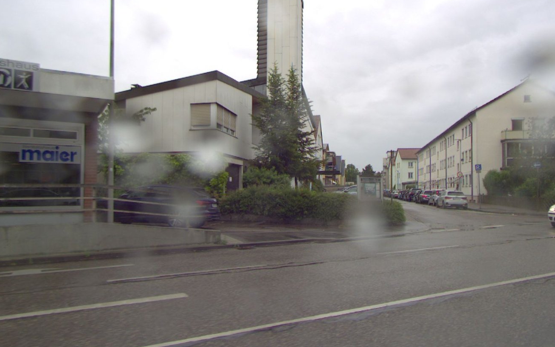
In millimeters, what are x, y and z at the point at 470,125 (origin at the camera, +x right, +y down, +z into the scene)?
(20072, -4823, 44686)

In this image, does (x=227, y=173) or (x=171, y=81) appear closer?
(x=227, y=173)

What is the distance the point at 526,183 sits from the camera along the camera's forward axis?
3298 centimetres

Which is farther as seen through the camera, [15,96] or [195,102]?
[195,102]

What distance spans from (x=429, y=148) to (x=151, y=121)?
59.1 m

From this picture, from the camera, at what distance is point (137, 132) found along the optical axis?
22990 millimetres

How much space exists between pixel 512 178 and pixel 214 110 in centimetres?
2820

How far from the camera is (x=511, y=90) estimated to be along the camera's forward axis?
4272 centimetres

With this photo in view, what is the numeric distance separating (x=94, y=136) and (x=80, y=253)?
3542 millimetres

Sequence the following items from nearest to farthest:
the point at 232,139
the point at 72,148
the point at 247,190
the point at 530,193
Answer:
the point at 72,148, the point at 247,190, the point at 232,139, the point at 530,193

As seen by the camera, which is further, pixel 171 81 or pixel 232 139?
pixel 232 139

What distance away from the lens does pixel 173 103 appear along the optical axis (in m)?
22.5

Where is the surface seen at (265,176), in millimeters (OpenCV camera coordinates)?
(-673, 172, 22084)

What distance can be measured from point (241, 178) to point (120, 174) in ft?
19.8

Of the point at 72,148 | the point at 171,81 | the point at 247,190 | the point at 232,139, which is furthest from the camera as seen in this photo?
the point at 232,139

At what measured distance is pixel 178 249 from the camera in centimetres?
1069

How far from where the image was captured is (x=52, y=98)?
1035 centimetres

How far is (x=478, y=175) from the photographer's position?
141 feet

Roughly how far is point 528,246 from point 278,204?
9.53 metres

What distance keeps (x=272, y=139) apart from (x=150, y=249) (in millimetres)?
15687

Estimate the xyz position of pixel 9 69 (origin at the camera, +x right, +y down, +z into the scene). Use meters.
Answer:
(-6.04, -2.24, 9.15)

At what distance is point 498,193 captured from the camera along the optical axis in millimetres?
36231

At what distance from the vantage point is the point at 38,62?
9.55 m
